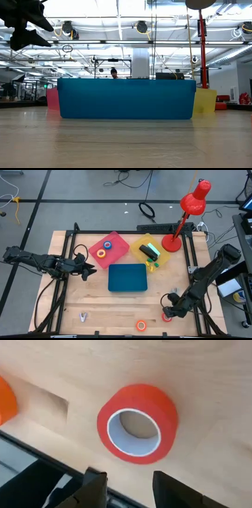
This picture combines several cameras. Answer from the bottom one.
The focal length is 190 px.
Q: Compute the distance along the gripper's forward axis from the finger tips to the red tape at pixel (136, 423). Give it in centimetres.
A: 7
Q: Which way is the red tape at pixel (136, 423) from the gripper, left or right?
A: right
